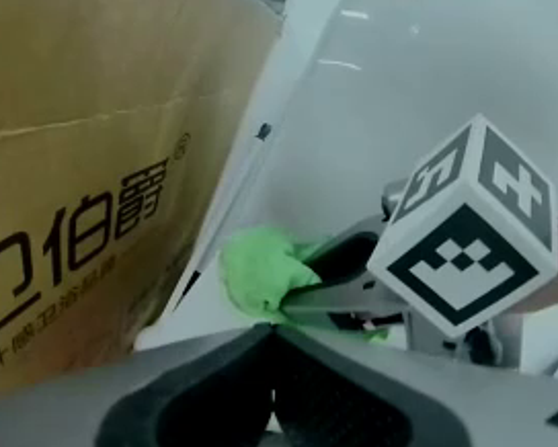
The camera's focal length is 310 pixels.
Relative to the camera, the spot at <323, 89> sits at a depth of 0.264 meters.
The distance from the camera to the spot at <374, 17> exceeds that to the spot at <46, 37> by 0.128 meters.
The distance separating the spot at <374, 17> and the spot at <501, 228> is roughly 0.221 meters.
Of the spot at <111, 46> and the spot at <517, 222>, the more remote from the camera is the spot at <111, 46>.
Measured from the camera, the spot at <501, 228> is 0.114 meters away.
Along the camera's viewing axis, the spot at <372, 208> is 0.304 meters out.
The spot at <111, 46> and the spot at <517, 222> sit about 0.228 meters from each other.
